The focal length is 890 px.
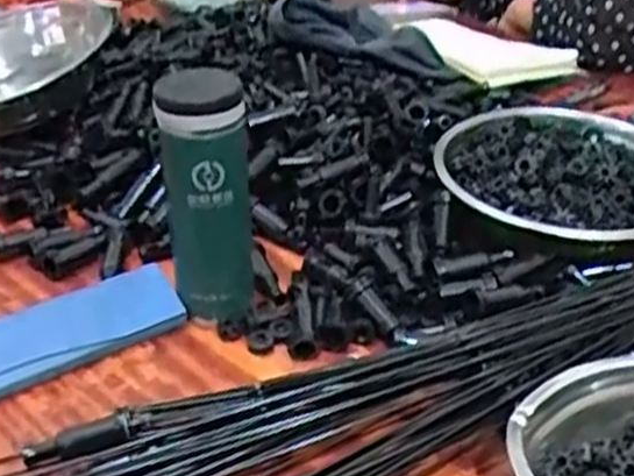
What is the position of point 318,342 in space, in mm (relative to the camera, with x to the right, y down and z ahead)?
(1, 76, 641)

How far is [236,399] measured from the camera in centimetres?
54.7

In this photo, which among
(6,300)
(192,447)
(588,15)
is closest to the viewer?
(192,447)

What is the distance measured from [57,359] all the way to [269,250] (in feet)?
0.692

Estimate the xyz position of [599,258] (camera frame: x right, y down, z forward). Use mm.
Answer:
(225, 17, 697)

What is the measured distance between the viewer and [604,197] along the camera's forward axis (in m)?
0.732

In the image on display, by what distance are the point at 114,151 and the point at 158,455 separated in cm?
37.9

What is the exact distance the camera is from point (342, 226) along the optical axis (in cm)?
74.2

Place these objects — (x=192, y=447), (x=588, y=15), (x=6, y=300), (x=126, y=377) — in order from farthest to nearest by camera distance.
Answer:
1. (x=588, y=15)
2. (x=6, y=300)
3. (x=126, y=377)
4. (x=192, y=447)

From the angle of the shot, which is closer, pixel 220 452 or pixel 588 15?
pixel 220 452

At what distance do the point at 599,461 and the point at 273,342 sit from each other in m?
0.247

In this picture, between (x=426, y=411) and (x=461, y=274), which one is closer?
(x=426, y=411)

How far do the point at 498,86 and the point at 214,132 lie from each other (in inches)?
18.75

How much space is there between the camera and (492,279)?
674 millimetres

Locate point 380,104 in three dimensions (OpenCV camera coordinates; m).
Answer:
(0.061, -0.127, 0.843)

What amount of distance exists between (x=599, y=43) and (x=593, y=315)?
0.601 m

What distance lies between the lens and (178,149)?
0.601 m

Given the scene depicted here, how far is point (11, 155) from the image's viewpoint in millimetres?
951

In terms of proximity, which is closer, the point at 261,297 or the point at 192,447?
the point at 192,447

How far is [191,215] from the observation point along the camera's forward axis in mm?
627

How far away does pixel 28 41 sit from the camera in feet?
3.292

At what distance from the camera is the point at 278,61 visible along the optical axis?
0.938 m

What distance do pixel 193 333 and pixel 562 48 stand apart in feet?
2.255
